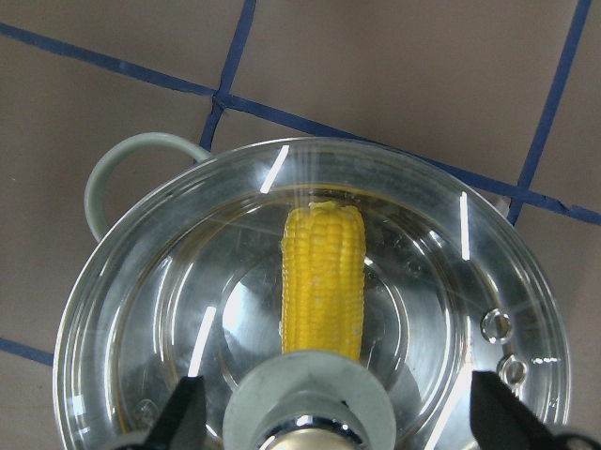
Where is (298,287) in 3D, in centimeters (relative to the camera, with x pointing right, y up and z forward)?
(-0.2, -3.6, 24.9)

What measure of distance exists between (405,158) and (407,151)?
5.50 inches

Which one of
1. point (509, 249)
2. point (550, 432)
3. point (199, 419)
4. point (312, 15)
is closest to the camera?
point (550, 432)

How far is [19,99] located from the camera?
33.2cm

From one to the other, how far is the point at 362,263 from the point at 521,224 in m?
0.159

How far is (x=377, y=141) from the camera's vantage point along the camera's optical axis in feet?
1.091

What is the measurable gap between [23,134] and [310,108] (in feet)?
0.725

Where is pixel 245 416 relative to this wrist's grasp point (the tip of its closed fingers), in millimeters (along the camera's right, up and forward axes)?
(-34, -18, 12)

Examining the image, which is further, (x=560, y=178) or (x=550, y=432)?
(x=560, y=178)

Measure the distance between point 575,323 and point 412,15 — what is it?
26.9 cm

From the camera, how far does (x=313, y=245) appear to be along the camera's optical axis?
0.798ft

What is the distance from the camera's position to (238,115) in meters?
0.331

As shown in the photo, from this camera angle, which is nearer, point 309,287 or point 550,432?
point 550,432

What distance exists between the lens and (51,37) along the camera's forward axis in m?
0.329

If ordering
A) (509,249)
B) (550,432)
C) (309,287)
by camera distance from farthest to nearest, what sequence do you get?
1. (309,287)
2. (509,249)
3. (550,432)

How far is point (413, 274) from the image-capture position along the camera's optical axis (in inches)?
11.13

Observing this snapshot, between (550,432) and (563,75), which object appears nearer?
(550,432)

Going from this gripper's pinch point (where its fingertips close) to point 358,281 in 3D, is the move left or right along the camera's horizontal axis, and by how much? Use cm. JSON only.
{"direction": "right", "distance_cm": 2.0}

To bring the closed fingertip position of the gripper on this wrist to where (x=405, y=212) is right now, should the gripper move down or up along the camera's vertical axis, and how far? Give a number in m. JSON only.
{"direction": "up", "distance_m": 0.064}

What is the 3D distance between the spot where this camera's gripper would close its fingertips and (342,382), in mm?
13

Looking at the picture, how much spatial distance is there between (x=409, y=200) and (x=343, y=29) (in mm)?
179

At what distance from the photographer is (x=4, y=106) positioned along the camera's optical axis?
0.333m

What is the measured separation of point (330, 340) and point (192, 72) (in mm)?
222

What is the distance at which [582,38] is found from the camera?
0.326 metres

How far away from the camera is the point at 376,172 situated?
206mm

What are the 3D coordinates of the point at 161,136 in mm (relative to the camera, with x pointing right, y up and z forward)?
(-68, 43, 212)

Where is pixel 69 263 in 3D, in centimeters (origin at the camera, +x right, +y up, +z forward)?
(-18.3, -3.1, 34.2)
